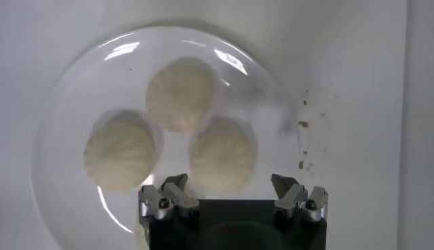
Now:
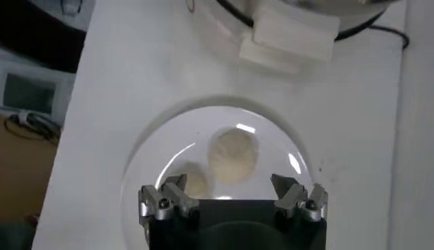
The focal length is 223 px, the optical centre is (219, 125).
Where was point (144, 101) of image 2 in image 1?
[52, 37]
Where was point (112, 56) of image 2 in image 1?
out of view
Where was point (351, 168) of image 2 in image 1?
[354, 96]
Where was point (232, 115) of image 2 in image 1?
[173, 38]
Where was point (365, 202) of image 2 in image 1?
[378, 140]
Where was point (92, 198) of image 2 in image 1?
[2, 173]
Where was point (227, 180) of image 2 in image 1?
[180, 130]
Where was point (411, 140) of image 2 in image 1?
out of view
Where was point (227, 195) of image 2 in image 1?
[183, 150]
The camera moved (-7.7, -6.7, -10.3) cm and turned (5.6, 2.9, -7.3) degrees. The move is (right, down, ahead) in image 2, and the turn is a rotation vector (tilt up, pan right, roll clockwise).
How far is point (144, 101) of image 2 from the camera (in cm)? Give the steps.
Same point in image 1: (52, 37)
Lens distortion: small
Without the rotation = (52, 37) rotated by (-5.6, -2.9, 7.3) degrees = (52, 38)
Shift in x = 52 - 144 = -92 px
Pixels from centre = 52 - 219 = -167 px
Depth = (focal length × move right - pixels from centre × move ahead) / shift = (223 × (-7.7) - (-167) × (-10.3)) / (-92) = (-1717.1 - 1720.1) / (-92) = -3437.2 / (-92) = 37.4 cm
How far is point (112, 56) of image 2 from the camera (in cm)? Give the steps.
Same point in image 1: out of view, so can't triangulate
Estimated depth ≈ 37.0 cm
